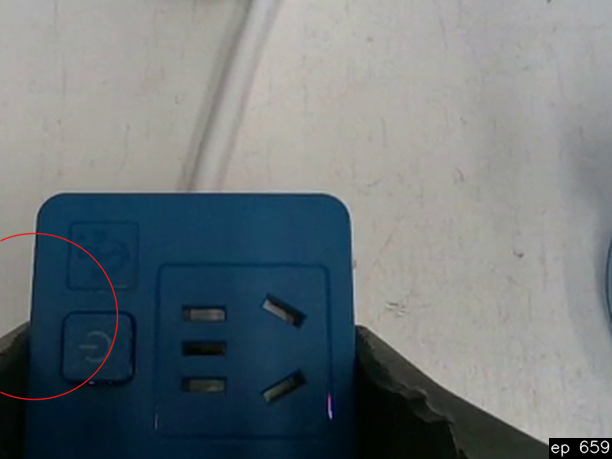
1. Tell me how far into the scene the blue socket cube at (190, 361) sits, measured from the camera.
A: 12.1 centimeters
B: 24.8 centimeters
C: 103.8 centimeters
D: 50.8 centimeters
A
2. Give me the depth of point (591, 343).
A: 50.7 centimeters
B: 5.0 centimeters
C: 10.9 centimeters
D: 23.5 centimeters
D
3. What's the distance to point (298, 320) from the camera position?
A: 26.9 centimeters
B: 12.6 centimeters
B
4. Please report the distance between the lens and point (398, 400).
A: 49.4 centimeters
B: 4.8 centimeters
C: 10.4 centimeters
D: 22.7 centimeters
C
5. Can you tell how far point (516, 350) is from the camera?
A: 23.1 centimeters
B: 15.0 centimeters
A
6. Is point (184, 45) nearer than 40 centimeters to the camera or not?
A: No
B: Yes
B
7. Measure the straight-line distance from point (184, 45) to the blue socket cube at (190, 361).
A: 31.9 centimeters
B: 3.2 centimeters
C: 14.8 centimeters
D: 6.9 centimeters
C
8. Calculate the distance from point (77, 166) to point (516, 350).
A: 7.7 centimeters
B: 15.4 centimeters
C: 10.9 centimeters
B
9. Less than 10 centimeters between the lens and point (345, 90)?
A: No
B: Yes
A
